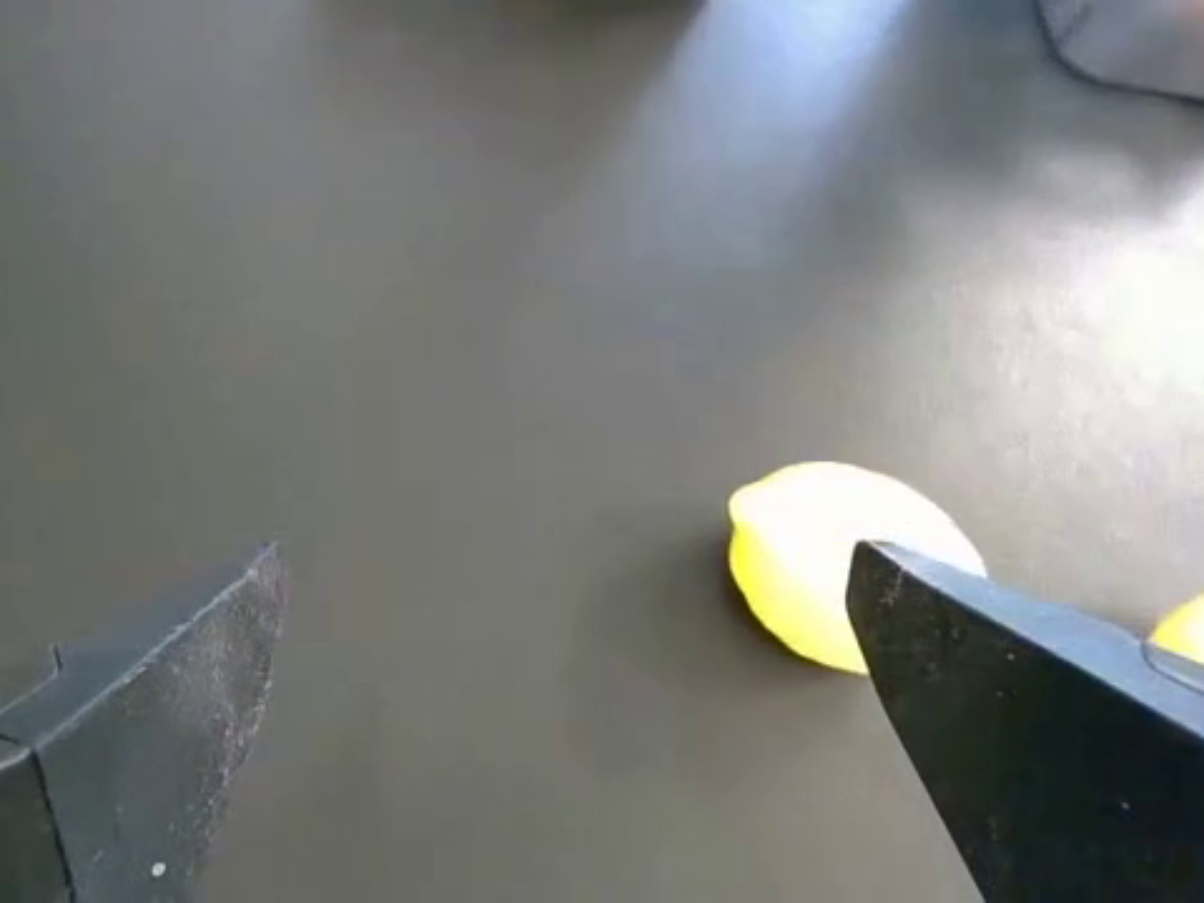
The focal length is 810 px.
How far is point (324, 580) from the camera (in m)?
0.22
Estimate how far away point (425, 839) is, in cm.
19.8
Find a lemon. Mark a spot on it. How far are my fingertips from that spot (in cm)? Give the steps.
Where the fingertips would meet: at (591, 592), depth ≈ 10.9 cm
Lemon: at (823, 505), depth ≈ 21.2 cm
Ahead = object depth − fingertip depth = 21.2 − 10.9 = 10.3 cm
Right of the fingertips ≈ 7.1 cm
Down from the fingertips ≈ -0.5 cm
Straight-line distance = √(ahead² + right² + down²) = √(10.3² + 7.1² + (-0.5)²) = 12.5 cm
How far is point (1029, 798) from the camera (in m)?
0.08
